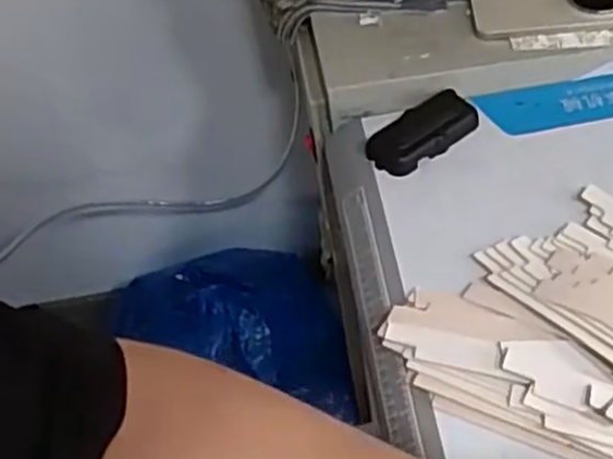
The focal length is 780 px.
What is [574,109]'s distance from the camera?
72.3cm

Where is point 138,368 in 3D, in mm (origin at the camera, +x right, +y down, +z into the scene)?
(-75, 65, 383)

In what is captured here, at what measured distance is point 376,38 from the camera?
74.6 centimetres

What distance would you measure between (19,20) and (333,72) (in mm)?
554

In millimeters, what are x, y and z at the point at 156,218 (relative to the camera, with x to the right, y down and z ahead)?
(-227, -18, 1290)

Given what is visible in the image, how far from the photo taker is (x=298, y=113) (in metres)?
1.098

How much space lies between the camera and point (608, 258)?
58.4cm

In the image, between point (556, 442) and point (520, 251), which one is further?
point (520, 251)

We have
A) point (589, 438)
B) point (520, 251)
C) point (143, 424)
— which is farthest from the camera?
point (520, 251)

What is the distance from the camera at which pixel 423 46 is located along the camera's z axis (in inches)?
28.84

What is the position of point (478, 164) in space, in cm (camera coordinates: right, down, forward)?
(15.9, -5.9, 69.8)

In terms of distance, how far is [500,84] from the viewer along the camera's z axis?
0.728 m

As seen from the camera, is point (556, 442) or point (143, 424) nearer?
point (143, 424)

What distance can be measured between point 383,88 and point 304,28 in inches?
5.25

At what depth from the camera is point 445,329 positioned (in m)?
0.578

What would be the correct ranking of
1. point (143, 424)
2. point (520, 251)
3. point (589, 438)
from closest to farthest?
point (143, 424) → point (589, 438) → point (520, 251)

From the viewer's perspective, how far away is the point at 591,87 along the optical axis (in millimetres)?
722

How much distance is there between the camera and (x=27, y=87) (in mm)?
1162

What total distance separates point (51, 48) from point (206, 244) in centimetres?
38.7

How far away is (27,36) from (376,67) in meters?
0.580

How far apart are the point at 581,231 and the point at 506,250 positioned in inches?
2.63

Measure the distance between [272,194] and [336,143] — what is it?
49.6cm
